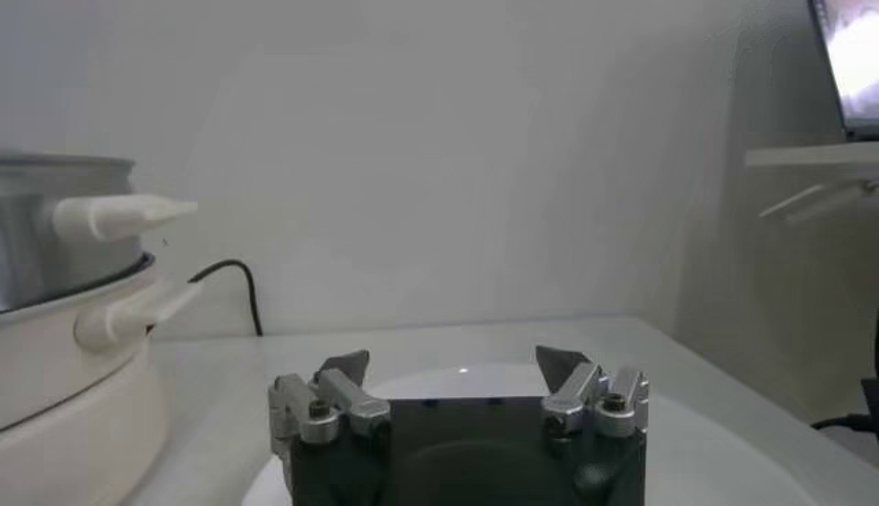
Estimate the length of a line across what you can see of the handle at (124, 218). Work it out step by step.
True size ≈ 2.5 cm
Endpoints: (123, 195), (126, 237)
Size in pixels = √((126 − 123)² + (237 − 195)²) = 42 px
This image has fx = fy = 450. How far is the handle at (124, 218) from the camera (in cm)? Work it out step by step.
Distance = focal length × true size / size in pixels = 450 × 2.5 / 42 = 26.8 cm
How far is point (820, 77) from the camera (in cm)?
64.7
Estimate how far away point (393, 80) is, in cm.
56.5
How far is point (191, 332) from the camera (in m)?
0.589
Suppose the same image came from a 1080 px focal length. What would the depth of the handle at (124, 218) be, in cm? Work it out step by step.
Distance = focal length × true size / size in pixels = 1080 × 2.5 / 42 = 64.3 cm
